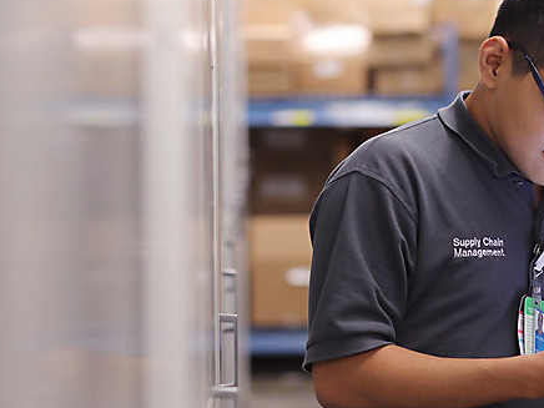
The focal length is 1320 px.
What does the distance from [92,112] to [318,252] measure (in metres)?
1.05

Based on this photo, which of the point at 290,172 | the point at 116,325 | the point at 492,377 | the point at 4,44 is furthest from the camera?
the point at 290,172

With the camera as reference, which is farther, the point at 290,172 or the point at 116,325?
the point at 290,172

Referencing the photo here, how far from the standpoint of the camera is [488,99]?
1927 mm

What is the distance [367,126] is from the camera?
868cm

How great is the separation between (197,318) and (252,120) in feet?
22.9

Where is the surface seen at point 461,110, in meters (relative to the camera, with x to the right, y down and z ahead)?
(0.28, -0.14, 1.94)

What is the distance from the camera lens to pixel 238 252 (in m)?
5.20

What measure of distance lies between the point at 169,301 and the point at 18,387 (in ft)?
1.47

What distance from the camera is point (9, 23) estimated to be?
28.3 inches

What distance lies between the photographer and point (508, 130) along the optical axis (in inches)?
73.9

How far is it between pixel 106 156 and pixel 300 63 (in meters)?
7.87

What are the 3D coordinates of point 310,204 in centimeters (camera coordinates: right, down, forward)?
(26, 0, 894)

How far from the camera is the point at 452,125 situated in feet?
6.26

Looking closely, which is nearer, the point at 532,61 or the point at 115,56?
the point at 115,56

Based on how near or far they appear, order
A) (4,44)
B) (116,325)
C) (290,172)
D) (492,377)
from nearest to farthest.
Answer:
(4,44) → (116,325) → (492,377) → (290,172)

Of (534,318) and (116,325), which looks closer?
(116,325)

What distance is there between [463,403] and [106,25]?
3.26 feet

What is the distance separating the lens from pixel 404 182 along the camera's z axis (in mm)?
1834

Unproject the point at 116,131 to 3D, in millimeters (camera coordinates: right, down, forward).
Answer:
(-107, -50, 940)

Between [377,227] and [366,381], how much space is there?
0.69 ft

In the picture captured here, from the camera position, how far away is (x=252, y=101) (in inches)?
335

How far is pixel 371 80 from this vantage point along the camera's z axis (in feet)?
28.9
